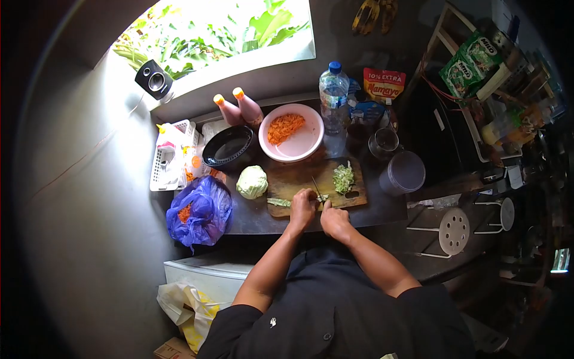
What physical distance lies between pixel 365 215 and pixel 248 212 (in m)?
0.429

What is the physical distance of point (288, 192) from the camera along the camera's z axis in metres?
0.640

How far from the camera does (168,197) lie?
714 mm

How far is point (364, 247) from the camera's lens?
0.417 metres

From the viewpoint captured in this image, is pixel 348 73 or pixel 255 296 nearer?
pixel 255 296

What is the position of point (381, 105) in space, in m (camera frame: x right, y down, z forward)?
(0.288, -0.263, 0.546)

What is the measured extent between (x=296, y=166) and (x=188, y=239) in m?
0.471

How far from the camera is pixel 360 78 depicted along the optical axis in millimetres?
579

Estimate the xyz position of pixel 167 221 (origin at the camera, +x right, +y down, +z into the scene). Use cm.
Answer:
(-50.2, 15.2, 56.3)

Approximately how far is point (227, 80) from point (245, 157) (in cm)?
30.1

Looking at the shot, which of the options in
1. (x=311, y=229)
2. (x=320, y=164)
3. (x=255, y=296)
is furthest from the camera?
(x=311, y=229)

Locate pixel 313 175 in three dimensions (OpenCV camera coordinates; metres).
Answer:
(0.054, -0.023, 0.644)

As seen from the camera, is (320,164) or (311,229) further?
(311,229)

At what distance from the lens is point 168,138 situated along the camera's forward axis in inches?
24.02

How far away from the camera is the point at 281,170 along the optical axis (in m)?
0.675

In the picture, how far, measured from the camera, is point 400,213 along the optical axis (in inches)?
23.37

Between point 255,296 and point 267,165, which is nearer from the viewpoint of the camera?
point 255,296

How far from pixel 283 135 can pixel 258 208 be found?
0.951 feet

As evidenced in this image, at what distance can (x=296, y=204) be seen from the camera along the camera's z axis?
54.1 cm

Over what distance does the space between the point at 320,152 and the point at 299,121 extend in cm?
14.6

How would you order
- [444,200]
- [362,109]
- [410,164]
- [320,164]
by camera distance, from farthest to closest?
[444,200]
[320,164]
[362,109]
[410,164]

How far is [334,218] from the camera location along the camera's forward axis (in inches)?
20.09

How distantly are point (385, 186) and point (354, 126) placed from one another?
0.768ft
